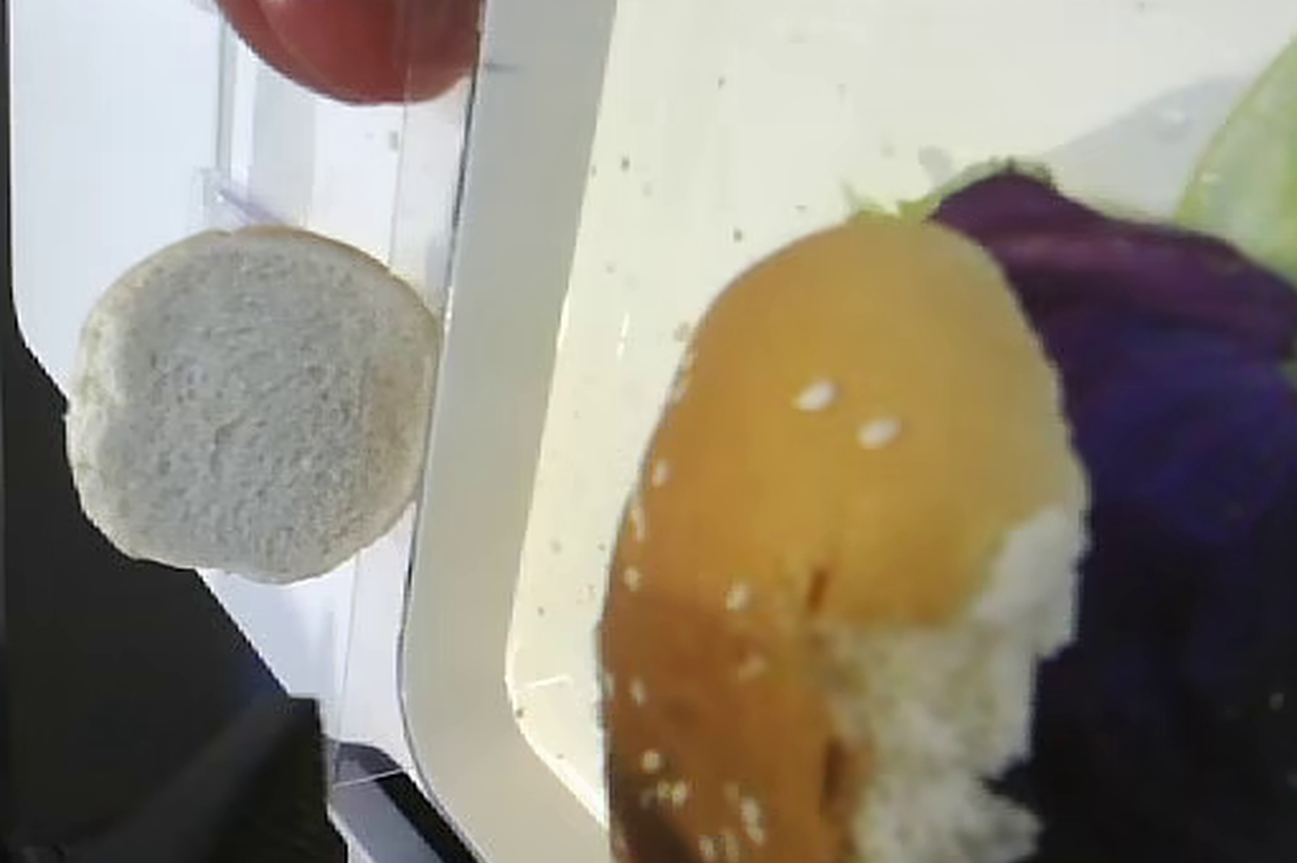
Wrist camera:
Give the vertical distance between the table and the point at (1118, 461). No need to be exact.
51 mm
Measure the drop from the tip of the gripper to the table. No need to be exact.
99 mm
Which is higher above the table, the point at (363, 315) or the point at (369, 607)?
the point at (363, 315)
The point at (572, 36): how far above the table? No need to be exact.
15 mm
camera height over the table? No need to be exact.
168 mm
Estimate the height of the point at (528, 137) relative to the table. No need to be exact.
21 mm
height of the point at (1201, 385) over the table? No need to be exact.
47 mm
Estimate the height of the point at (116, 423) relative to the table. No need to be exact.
84 mm
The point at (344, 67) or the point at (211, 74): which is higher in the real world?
the point at (344, 67)
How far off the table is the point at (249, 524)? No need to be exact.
55 mm
